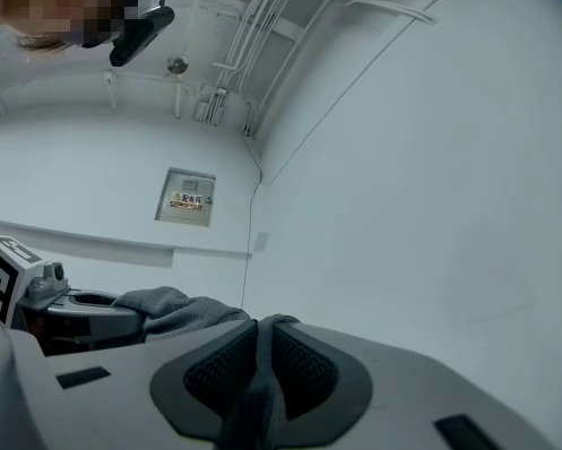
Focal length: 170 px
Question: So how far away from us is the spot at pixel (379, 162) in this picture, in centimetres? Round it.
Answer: Roughly 65cm

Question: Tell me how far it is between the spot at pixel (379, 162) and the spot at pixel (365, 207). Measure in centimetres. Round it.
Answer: Roughly 20cm

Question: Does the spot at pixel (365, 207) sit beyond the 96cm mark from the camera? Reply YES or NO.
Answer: NO

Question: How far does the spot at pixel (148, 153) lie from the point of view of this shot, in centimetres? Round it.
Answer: Roughly 135cm

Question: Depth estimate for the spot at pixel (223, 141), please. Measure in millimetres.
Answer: Roughly 1811mm

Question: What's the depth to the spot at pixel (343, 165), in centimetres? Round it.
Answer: Roughly 84cm

